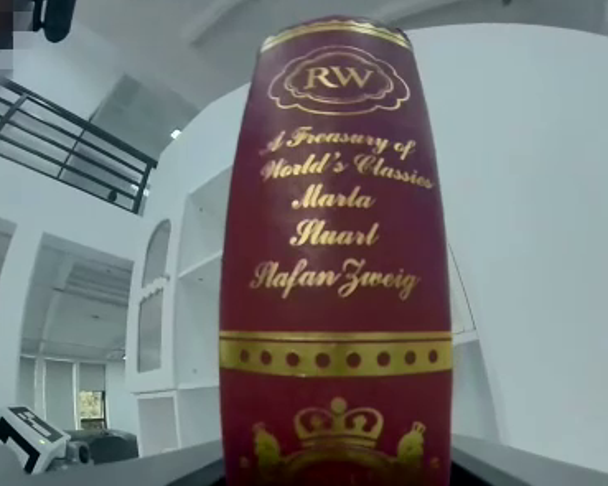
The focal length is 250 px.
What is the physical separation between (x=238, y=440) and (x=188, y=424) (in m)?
0.695

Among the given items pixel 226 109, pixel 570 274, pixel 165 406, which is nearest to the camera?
pixel 570 274

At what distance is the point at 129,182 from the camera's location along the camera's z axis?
8.410ft

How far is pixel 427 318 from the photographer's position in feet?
0.197

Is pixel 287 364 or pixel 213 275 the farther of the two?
pixel 213 275

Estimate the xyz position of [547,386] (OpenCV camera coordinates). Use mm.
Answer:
(491, 264, 299)

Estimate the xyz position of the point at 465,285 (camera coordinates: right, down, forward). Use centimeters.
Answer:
(24.2, 5.5, 32.3)

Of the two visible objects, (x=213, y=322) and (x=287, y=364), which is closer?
(x=287, y=364)

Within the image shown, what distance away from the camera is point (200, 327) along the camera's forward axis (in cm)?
72.4

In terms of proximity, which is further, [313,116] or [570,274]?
[570,274]

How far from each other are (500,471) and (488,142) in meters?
0.849

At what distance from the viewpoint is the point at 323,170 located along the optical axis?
0.238ft

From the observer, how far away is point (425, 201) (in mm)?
72

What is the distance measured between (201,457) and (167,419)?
930 millimetres

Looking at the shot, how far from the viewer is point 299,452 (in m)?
0.050

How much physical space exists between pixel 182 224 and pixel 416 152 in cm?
88.0

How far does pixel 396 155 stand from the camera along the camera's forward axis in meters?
0.074

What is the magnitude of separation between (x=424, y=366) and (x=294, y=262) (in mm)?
45

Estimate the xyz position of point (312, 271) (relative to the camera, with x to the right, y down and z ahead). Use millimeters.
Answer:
(2, 7, 64)

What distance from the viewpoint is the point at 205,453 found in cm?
6.6

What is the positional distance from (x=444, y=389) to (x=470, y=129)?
2.895 ft

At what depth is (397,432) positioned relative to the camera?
1.94 inches

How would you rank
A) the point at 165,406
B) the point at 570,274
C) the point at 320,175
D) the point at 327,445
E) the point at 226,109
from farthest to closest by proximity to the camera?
the point at 226,109 → the point at 165,406 → the point at 570,274 → the point at 320,175 → the point at 327,445
